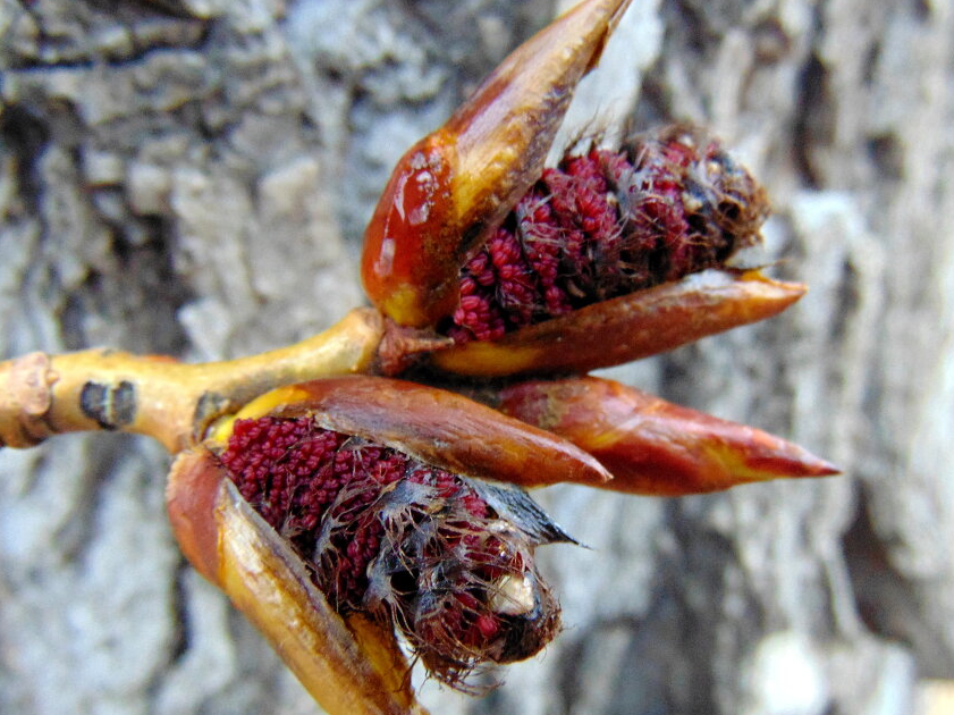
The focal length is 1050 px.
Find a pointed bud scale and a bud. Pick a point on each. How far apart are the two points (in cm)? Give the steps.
Pointed bud scale: pixel (432, 427), depth ~ 5.6 cm
Bud: pixel (378, 541), depth ~ 5.5 cm
Difference in the image plane ~ 0.6 cm
Depth difference = 5.6 - 5.5 = 0.1 cm
Total distance = sqrt(difference in the image plane**2 + depth difference**2) = sqrt(0.6**2 + 0.1**2) = 0.6 cm
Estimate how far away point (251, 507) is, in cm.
5.6
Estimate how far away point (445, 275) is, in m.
0.058
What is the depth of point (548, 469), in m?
0.056
